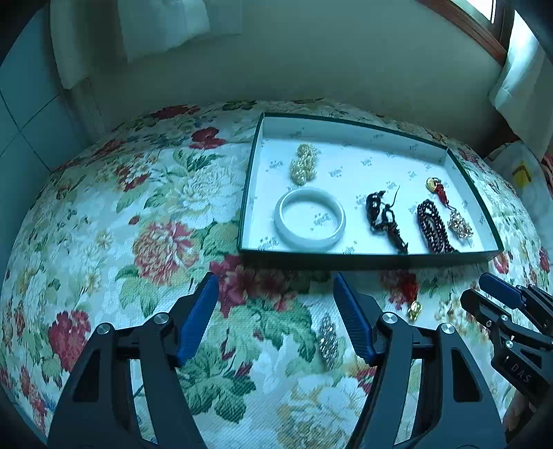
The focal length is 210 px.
How far from the camera would you say the rhinestone clip seen at <328, 340> is, in inches? Answer: about 6 inches
So how far away from us is the floral cloth seen at <138, 225> in this picture, in inches? Answer: about 8 inches
Is pixel <214, 294> farther from the camera than the green-rimmed white tray seen at <366, 257>, or is it the other way around? Answer: the green-rimmed white tray seen at <366, 257>
Camera distance of the gold-and-red charm seen at <437, 188>, in inches? Answer: about 9 inches
Depth of pixel <325, 227> minus depth of pixel <206, 392>, in inches? Answer: about 3 inches
In this picture, how far from the camera is pixel <295, 196>, in inches? Answer: about 8 inches
Which is nearer in depth, pixel <241, 312> or pixel <203, 253>? Answer: pixel <241, 312>
